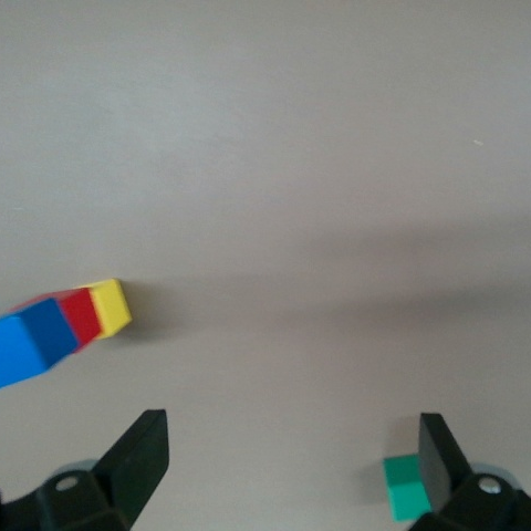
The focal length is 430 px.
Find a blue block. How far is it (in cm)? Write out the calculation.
Pixel: (22, 343)
Endpoints: (8, 315), (35, 375)
Size in pixels = sqrt((35 - 8)^2 + (375 - 315)^2) = 66 px
Actual size: about 5.1 cm
Depth = focal length * actual size / size in pixels = 430 * 5.1 / 66 = 33.2 cm
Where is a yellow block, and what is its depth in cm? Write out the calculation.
Pixel: (106, 293)
Endpoints: (102, 281), (116, 333)
Size in pixels = sqrt((116 - 102)^2 + (333 - 281)^2) = 54 px
Actual size: about 5.5 cm
Depth = focal length * actual size / size in pixels = 430 * 5.5 / 54 = 43.8 cm
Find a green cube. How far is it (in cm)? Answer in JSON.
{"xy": [408, 500], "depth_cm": 47.2}
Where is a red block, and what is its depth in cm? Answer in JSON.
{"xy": [74, 303], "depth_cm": 38.4}
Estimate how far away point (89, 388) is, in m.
0.483
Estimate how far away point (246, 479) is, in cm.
51.6
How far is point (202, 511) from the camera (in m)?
0.525
